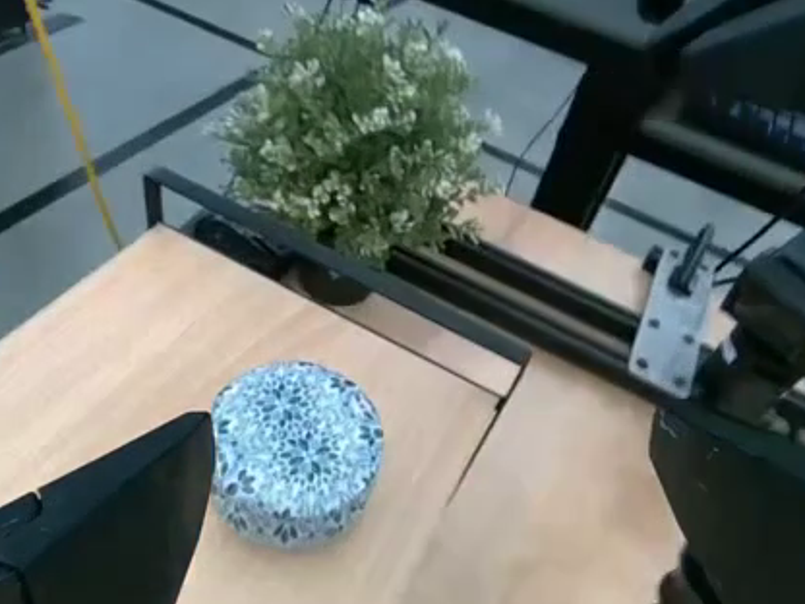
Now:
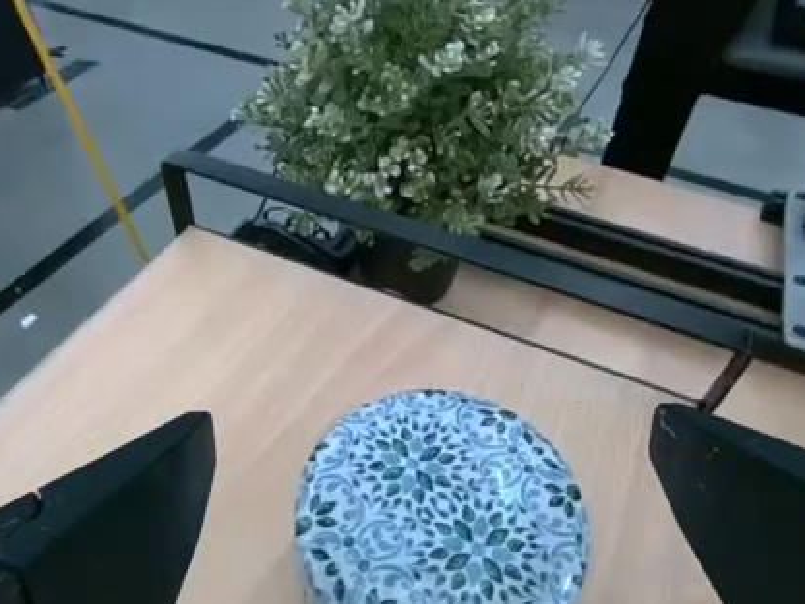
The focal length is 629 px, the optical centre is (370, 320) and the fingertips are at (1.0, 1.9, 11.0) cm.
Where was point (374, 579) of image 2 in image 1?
[245, 465]
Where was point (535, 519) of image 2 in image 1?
[348, 444]
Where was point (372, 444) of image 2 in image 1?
[259, 390]
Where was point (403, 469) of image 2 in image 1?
[275, 406]
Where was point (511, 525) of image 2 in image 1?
[333, 445]
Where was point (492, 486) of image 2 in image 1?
[327, 423]
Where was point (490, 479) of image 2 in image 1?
[327, 418]
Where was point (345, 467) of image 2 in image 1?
[239, 401]
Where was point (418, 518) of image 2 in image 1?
[278, 435]
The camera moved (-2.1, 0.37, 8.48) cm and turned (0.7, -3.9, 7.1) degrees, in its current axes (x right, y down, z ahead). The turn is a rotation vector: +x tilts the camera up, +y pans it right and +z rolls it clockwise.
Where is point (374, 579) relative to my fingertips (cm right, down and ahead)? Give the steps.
In image 1: (245, 465)
Lens distortion: small
Corrected for the turn = (245, 465) rotated by (-0.7, 3.9, -7.1) degrees = (308, 483)
Parallax in y = 483 - 579 = -96 px
Pixels from centre = 483 - 320 = 163 px
Depth = (focal length · move down - pixels from centre · move ahead) / parallax = (629 · 0.37 - 163 · 8.48) / (-96) = (232.73 - 1382.24) / (-96) = -1149.51 / (-96) = 12.0 cm
Right of the camera = (x - centre x) · depth / focal length = (374 - 370) · 12.0 / 629 = 0.1 cm
Down from the camera = (y - centre y) · depth / focal length = (579 - 320) · 12.0 / 629 = 4.9 cm
From the fingertips = (right, down, depth) - fingertips = (0.1, 4.9, 12.0) - (1.0, 1.9, 11.0) = (-0.9, 3.0, 1.0) cm
Would the fingertips close on that exact spot? no
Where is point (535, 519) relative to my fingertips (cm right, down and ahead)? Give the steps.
In image 1: (348, 444)
Lens distortion: small
Corrected for the turn = (348, 444) rotated by (-0.7, 3.9, -7.1) degrees = (407, 451)
Parallax in x = 407 - 535 = -128 px
Pixels from centre = 407 - 370 = 37 px
Depth = (focal length · move right - pixels from centre · move ahead) / parallax = (629 · (-2.1) - 37 · 8.48) / (-128) = (-1320.9 - 313.76) / (-128) = -1634.66 / (-128) = 12.8 cm
Right of the camera = (x - centre x) · depth / focal length = (535 - 370) · 12.8 / 629 = 3.4 cm
Down from the camera = (y - centre y) · depth / focal length = (519 - 320) · 12.8 / 629 = 4.0 cm
From the fingertips = (right, down, depth) - fingertips = (3.4, 4.0, 12.8) - (1.0, 1.9, 11.0) = (2.4, 2.1, 1.8) cm
Would the fingertips close on that exact spot? no
